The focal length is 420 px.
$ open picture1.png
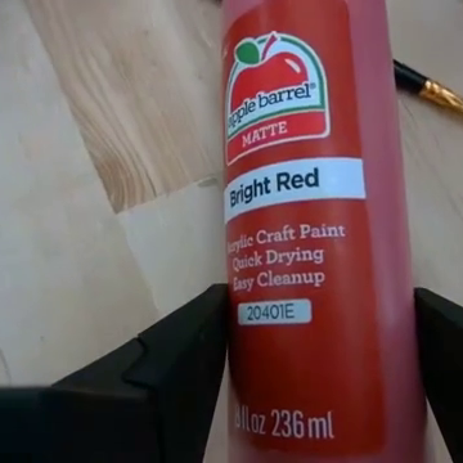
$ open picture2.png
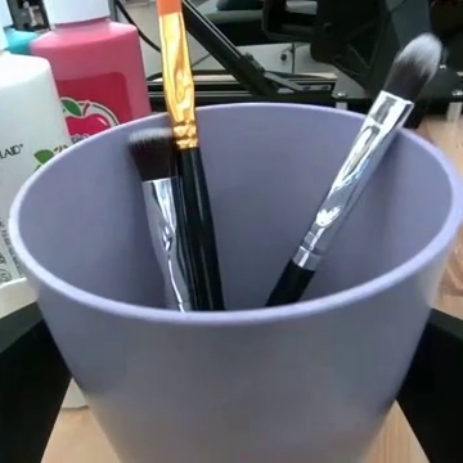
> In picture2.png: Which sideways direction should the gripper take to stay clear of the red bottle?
Right
